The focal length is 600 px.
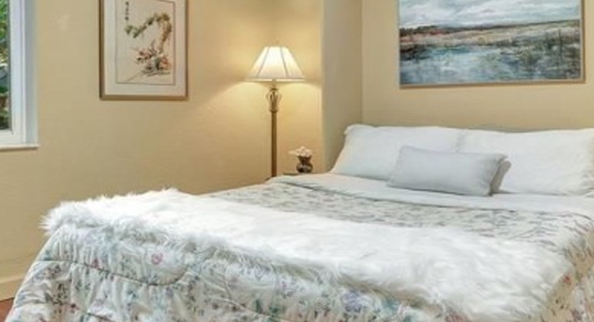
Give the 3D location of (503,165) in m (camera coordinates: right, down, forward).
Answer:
(0.95, 0.01, 2.84)

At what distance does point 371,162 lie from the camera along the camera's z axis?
3293 mm

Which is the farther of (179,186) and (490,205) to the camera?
(179,186)

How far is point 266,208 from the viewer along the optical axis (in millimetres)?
2265

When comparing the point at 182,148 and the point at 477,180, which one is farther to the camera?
the point at 182,148

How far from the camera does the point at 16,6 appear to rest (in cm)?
301

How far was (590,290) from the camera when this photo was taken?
1.88 m

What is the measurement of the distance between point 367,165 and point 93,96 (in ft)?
5.11

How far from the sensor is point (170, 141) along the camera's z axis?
12.2 ft

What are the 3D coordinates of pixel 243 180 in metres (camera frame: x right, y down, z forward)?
(-0.38, 0.12, 4.22)

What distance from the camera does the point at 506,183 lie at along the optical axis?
285cm

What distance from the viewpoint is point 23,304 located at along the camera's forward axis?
2151 millimetres

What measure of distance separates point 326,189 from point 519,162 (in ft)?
2.99

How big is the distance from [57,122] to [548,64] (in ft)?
8.69

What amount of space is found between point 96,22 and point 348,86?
1577 millimetres

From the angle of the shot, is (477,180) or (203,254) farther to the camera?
(477,180)

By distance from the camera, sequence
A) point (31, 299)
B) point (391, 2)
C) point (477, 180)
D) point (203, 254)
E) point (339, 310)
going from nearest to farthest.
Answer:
point (339, 310)
point (203, 254)
point (31, 299)
point (477, 180)
point (391, 2)

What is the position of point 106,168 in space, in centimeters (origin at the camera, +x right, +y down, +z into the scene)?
(-109, 3, 339)

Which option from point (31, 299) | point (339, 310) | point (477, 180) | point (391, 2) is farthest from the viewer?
point (391, 2)

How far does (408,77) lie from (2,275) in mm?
2531

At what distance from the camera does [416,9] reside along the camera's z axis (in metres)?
3.65

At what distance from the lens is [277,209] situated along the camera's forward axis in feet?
7.50

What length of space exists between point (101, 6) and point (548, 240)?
256cm
